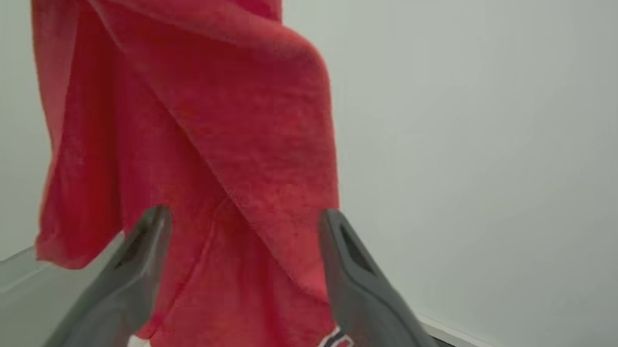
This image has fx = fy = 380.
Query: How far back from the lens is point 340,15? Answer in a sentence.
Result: I'd estimate 61.8 cm.
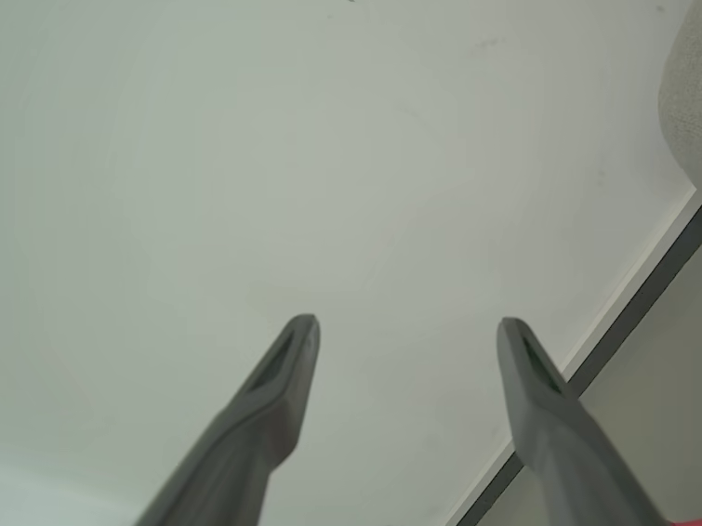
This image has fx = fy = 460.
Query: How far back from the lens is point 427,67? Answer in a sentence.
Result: I'd estimate 56.7 cm.
